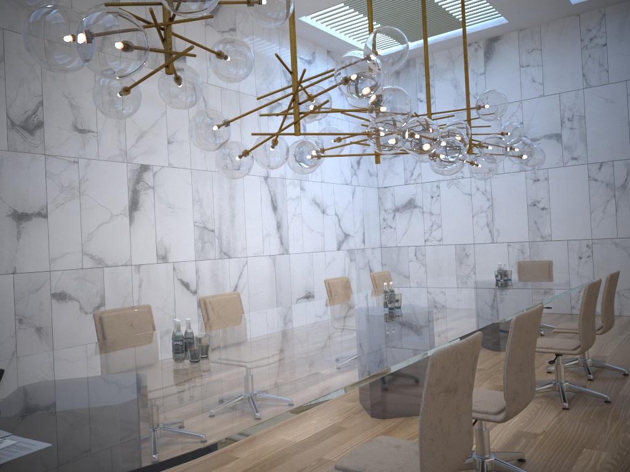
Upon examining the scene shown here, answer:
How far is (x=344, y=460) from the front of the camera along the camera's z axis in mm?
2379

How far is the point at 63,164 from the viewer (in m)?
6.00

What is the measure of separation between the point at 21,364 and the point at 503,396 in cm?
272

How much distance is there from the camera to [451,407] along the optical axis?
2185mm

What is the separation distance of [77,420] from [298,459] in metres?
1.99

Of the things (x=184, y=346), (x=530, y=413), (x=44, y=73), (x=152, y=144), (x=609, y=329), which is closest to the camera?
(x=184, y=346)

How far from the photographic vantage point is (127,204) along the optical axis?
6.62 meters

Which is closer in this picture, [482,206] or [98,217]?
[98,217]

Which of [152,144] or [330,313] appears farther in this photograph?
[152,144]

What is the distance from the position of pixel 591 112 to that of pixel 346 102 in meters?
4.30

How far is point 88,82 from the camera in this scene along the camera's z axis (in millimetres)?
6288

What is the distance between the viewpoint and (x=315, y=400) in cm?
201

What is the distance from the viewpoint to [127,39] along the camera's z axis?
7.01 ft

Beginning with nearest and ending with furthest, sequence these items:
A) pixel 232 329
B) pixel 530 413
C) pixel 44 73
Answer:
pixel 232 329 < pixel 530 413 < pixel 44 73

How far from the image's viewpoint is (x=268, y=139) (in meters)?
3.82

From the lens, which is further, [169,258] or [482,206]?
[482,206]

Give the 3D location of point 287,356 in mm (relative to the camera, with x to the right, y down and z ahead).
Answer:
(-141, 623, 2811)

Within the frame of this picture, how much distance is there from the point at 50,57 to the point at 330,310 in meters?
2.98

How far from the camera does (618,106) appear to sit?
8.74 m

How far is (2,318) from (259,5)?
4214mm

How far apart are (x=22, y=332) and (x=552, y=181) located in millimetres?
8238

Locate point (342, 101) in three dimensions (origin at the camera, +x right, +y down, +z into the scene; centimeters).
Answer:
(53, -259, 1050)

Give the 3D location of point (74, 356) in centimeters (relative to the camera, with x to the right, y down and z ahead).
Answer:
(-136, 69, 310)
